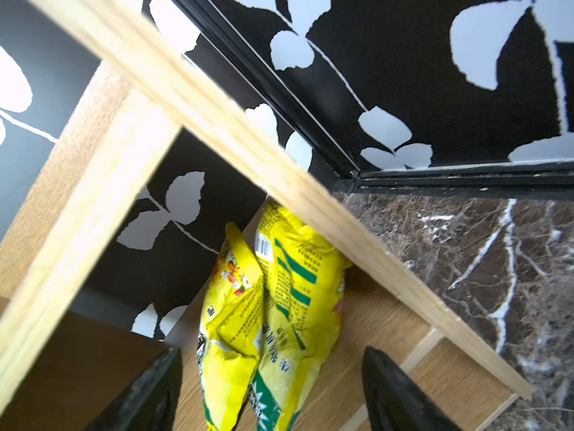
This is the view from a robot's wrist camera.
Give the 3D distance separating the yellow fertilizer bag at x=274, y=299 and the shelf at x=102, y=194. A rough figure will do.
11cm

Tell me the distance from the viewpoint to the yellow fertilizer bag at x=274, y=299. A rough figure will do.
14cm

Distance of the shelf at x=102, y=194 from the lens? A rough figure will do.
6cm

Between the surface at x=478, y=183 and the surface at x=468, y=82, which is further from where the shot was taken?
The surface at x=478, y=183

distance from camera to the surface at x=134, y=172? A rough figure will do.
6cm

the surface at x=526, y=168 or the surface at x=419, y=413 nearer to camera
The surface at x=419, y=413

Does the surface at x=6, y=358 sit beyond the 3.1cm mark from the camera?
Yep

